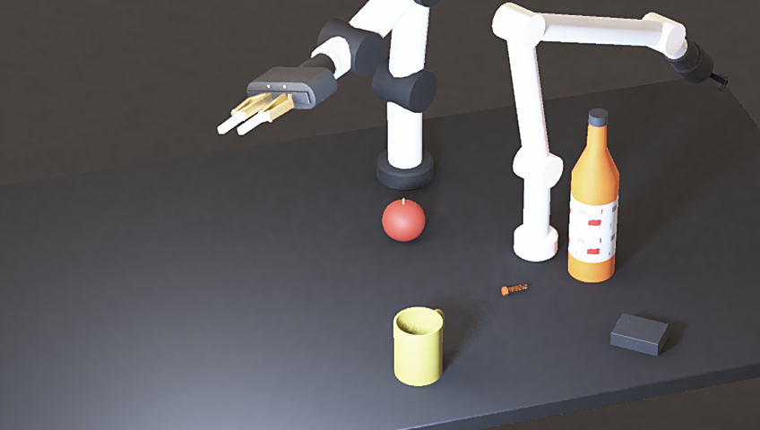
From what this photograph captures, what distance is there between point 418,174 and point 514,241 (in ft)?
0.82

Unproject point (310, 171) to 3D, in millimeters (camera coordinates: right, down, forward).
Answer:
(-122, -77, 4011)

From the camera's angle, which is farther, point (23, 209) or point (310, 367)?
point (23, 209)

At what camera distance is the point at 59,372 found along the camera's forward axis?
11.637 feet

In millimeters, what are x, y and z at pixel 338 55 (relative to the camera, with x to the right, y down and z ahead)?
(-68, -261, 3712)

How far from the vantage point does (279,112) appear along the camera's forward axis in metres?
3.58

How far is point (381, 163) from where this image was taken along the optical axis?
156.09 inches

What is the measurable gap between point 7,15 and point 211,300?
2.33 m

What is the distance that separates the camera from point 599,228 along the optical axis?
3.67 meters

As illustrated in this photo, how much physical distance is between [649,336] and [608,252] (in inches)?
7.70

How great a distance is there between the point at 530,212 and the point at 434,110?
1699mm

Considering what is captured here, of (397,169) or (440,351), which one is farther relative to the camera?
(397,169)

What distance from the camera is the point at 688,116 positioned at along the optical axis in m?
4.15

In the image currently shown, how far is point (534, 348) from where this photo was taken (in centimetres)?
357.9

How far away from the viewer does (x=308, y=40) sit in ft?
18.70

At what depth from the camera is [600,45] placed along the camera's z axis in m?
5.66

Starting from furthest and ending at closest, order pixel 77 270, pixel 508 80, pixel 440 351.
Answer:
pixel 508 80 → pixel 77 270 → pixel 440 351
